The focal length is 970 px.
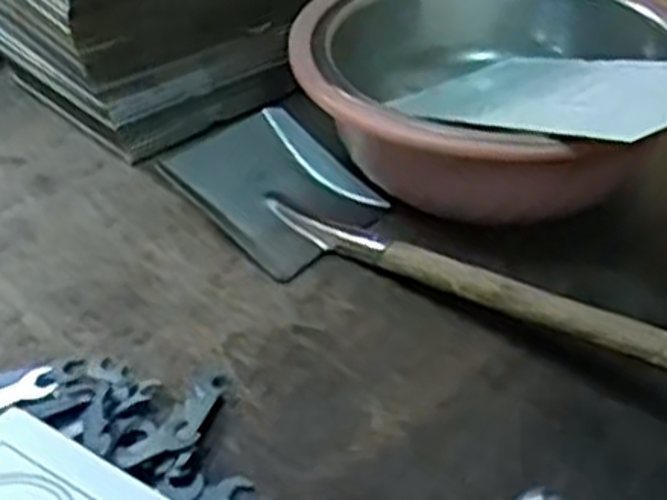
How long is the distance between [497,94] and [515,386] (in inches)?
11.75

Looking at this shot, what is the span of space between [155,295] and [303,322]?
0.412ft

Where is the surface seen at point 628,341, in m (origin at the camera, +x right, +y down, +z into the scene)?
(0.200, 0.062, 0.648)

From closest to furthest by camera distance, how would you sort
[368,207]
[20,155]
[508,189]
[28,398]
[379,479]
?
[379,479] < [28,398] < [508,189] < [368,207] < [20,155]

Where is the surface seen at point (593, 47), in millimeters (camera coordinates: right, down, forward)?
(262, -204, 954)

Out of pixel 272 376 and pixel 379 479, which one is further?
pixel 272 376

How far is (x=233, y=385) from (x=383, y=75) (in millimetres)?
380

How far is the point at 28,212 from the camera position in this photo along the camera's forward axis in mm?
918

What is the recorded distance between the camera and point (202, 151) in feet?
2.982

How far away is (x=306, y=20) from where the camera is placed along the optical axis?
0.922 m

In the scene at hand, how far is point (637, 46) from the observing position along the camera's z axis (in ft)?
3.027

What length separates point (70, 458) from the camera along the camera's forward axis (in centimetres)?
52.1

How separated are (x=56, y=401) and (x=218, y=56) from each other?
0.409 meters

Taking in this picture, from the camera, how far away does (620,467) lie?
64.8 centimetres

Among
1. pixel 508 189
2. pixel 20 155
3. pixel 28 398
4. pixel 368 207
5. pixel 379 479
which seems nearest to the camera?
pixel 379 479

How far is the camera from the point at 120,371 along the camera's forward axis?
0.742 metres

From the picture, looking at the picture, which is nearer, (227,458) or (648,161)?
(227,458)

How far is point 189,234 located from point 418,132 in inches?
9.33

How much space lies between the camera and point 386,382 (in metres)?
0.727

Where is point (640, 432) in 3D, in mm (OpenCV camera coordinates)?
(214, 128, 667)

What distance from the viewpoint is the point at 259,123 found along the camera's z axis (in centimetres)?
94.0

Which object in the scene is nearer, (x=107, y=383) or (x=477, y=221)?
(x=107, y=383)

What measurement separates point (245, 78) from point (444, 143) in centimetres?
31.1
